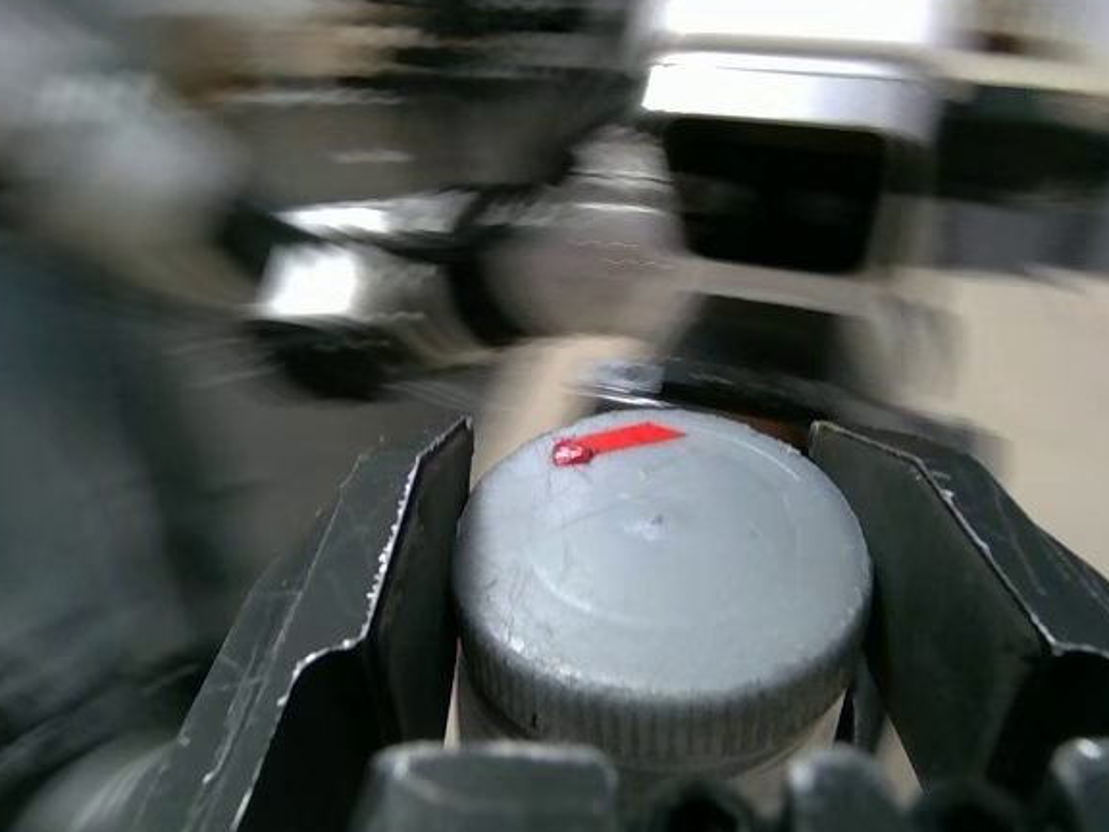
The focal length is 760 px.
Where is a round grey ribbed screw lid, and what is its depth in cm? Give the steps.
Location: (663, 596)
Edge pixels: (455, 590), (869, 590)
Apparent size = 869 − 455 = 414 px
Real size ≈ 4.2 cm
Distance from the camera = focal length × real size / apparent size = 760 × 4.2 / 414 = 7.7 cm
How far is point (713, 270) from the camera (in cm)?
15.7
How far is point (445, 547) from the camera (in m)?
0.083
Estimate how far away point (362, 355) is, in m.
0.303
